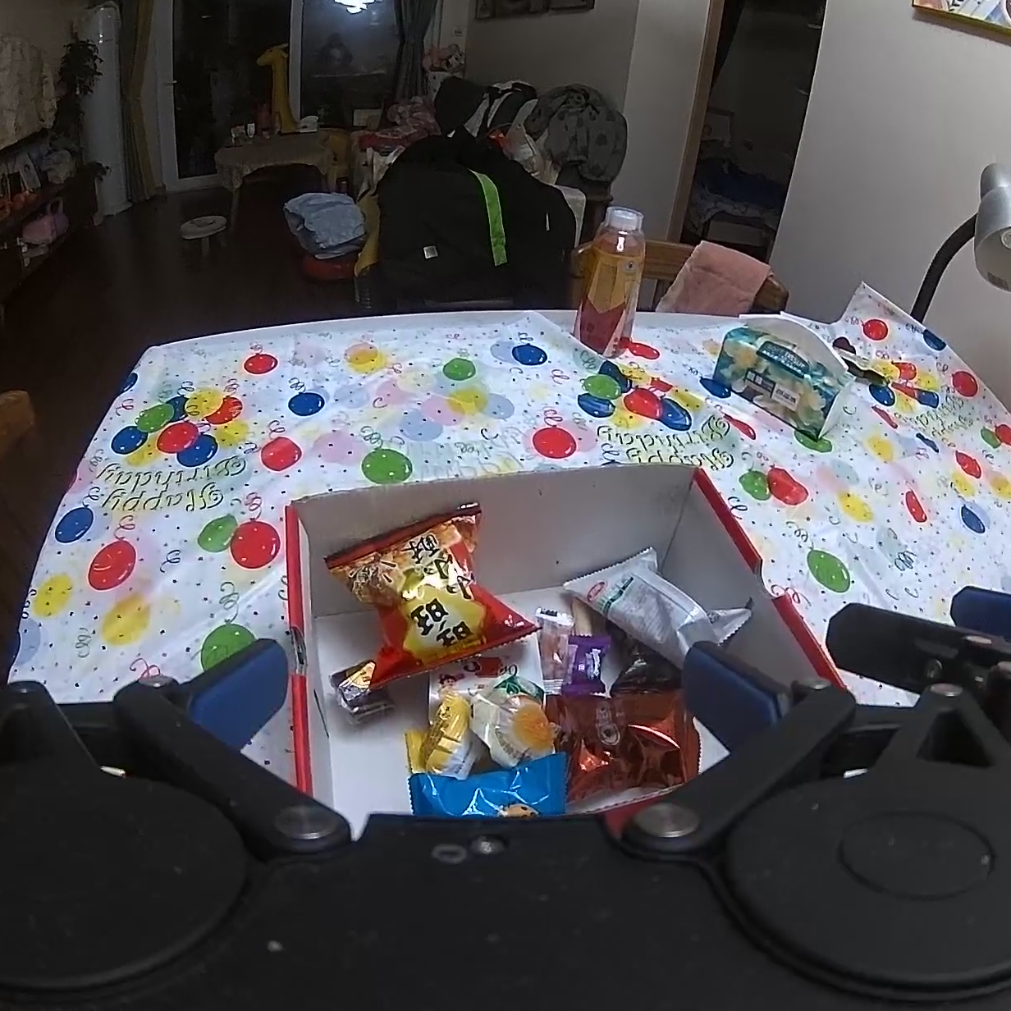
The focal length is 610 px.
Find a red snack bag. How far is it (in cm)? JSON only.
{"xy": [417, 572], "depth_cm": 35.7}
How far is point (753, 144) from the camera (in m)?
3.665
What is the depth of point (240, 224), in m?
3.213
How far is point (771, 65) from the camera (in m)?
3.216
